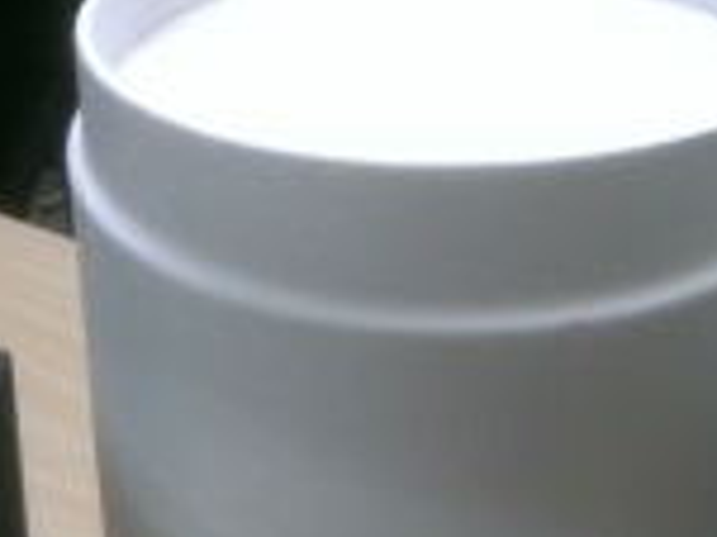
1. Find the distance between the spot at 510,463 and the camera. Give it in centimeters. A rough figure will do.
around 7 centimeters
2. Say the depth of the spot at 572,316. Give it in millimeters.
around 63 millimeters
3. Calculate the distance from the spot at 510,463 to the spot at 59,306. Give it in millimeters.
around 454 millimeters
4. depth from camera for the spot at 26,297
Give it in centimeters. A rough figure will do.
around 50 centimeters
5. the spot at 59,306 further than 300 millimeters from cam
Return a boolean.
true
